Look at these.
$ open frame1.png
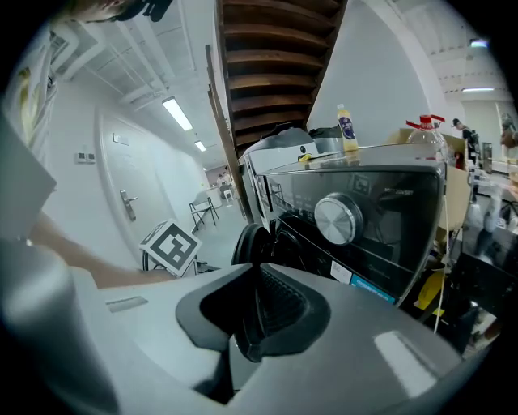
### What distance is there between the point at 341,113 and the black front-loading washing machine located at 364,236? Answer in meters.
0.566 meters

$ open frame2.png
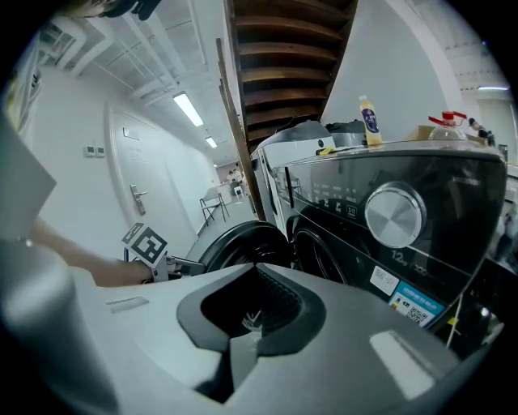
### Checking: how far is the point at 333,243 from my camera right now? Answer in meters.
0.204 meters

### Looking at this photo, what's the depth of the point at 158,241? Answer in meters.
0.181 meters

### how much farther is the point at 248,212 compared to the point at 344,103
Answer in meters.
1.689 meters

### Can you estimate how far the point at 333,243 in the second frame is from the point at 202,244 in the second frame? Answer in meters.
2.163 meters

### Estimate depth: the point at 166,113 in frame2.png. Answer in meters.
1.780 meters

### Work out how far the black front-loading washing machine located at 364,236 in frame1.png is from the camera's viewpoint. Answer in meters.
0.107 meters

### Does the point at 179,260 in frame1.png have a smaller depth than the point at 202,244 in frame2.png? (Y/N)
Y

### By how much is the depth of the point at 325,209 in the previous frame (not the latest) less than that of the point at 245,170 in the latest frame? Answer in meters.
1.588 meters

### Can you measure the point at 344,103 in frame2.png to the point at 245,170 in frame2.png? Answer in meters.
1.536 meters

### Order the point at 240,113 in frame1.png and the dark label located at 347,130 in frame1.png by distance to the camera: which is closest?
the dark label located at 347,130 in frame1.png

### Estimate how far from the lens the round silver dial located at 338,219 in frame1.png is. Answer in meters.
0.122 meters

